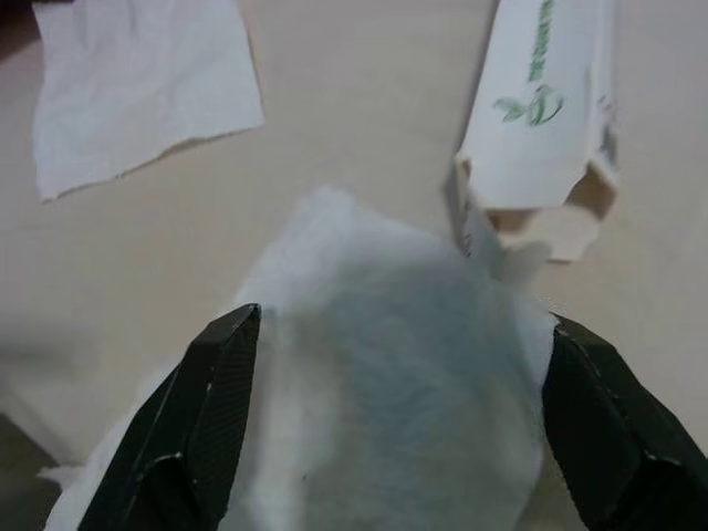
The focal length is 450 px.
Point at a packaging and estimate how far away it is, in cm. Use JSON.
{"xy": [534, 160], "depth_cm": 11.2}
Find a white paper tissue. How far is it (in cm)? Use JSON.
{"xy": [402, 364], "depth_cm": 11.5}
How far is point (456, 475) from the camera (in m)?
0.100
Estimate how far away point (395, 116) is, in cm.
15.6
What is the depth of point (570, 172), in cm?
10.7
